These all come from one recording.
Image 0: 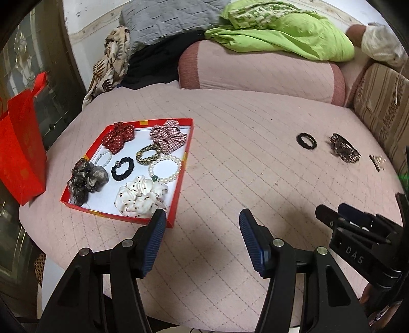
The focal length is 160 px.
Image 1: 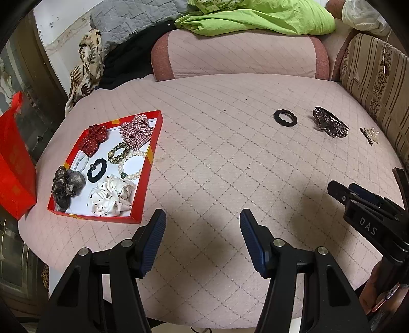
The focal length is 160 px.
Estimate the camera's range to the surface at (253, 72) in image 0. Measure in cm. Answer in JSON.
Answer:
{"value_cm": 51.2}
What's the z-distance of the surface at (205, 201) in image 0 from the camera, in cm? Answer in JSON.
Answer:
{"value_cm": 25.1}
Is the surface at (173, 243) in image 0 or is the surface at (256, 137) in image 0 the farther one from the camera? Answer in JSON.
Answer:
{"value": "surface at (256, 137) in image 0"}
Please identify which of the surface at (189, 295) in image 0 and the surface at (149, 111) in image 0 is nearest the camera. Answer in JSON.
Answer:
{"value": "surface at (189, 295) in image 0"}
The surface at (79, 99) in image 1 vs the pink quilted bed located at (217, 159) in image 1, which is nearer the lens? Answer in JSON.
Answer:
{"value": "pink quilted bed located at (217, 159) in image 1"}
